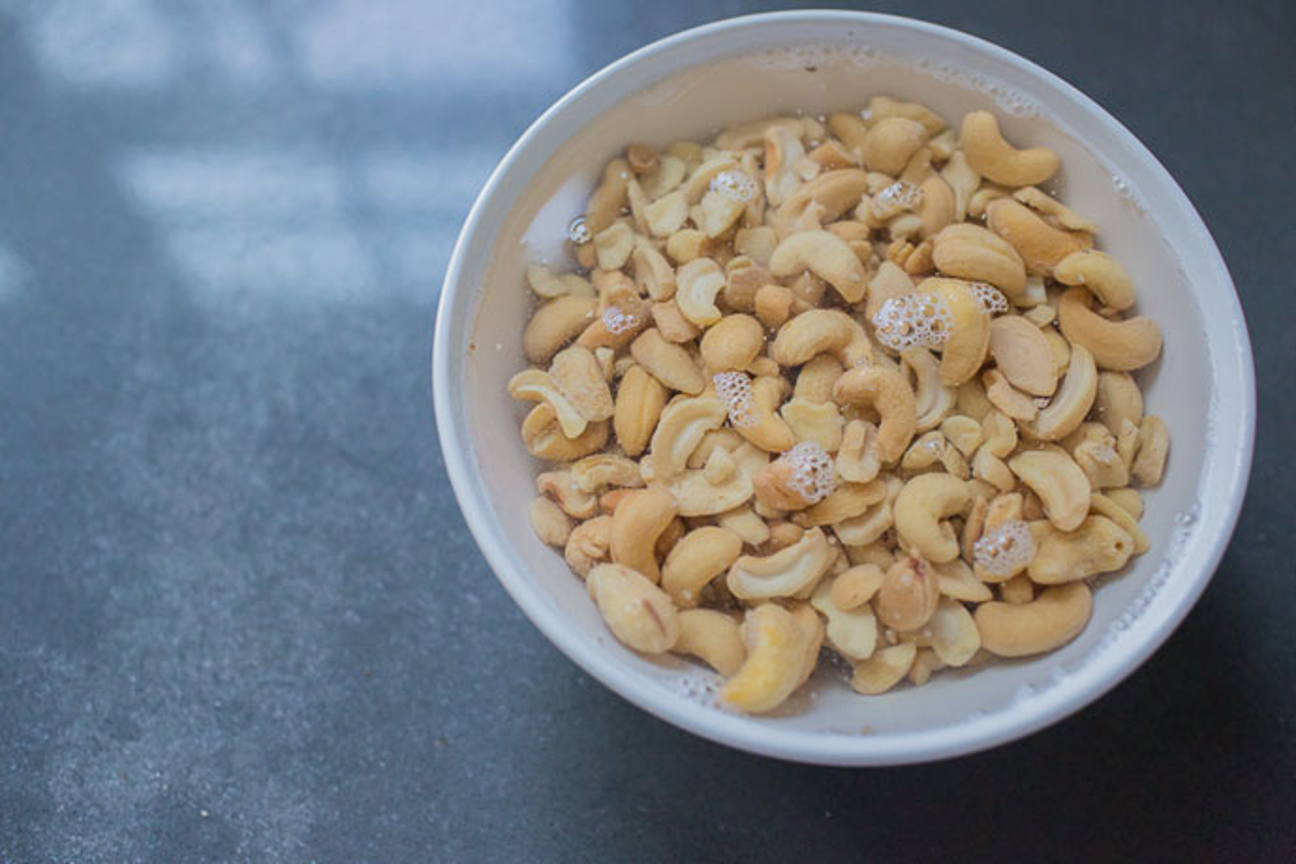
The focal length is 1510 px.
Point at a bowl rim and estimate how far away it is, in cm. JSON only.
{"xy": [855, 742], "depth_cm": 30.4}
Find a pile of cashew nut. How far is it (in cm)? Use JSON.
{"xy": [836, 401], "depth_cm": 33.2}
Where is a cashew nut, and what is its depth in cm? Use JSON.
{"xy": [1035, 620], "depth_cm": 32.1}
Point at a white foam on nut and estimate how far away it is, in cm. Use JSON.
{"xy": [913, 322], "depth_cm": 33.1}
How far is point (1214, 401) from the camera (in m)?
0.327
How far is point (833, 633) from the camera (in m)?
0.321
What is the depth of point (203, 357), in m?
0.447
